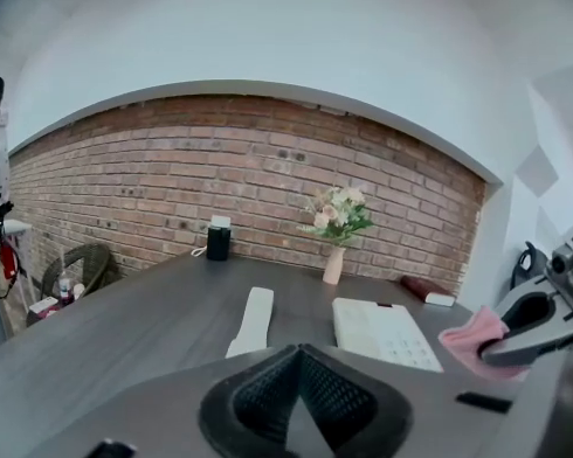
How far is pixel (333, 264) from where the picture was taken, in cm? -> 58.3 centimetres.
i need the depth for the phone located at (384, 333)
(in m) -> 0.225 metres.
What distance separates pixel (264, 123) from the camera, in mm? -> 702 millimetres.
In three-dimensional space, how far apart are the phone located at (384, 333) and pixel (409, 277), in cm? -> 63.1 centimetres.
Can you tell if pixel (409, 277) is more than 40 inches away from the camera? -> No.
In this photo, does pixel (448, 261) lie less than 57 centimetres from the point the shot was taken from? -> No.
